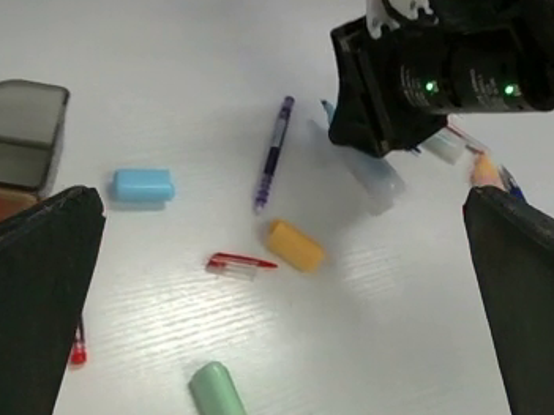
State whether the green cap seen at column 218, row 404 appears left or right of the gripper.
=> left
The gripper needs to line up with the blue cap seen at column 134, row 185; what side-to-side move does that take?
=> left: 0.114 m
Where does the purple pen sit laterally compared with the fingertips?
=> left: 0.026 m
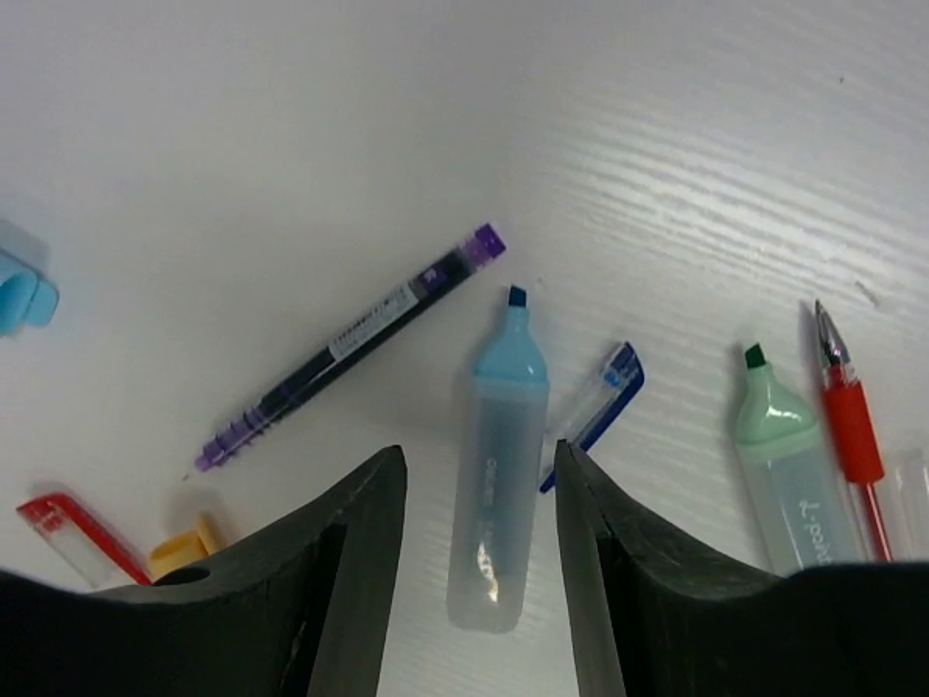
State whether the mint highlighter seen at column 783, row 451 appears left or right of the gripper.
=> right
